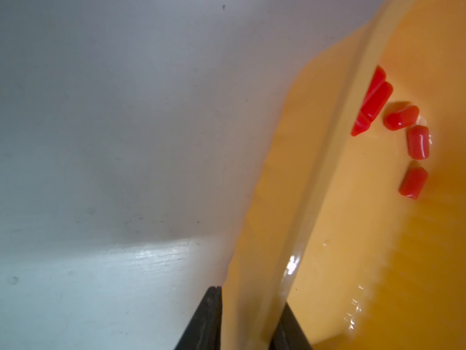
Looking through the camera, the shallow yellow-orange plastic tray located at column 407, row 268 is about 0.164 m away.
The TCP must translate sideways to align with the shallow yellow-orange plastic tray, by 0.130 m to the right.
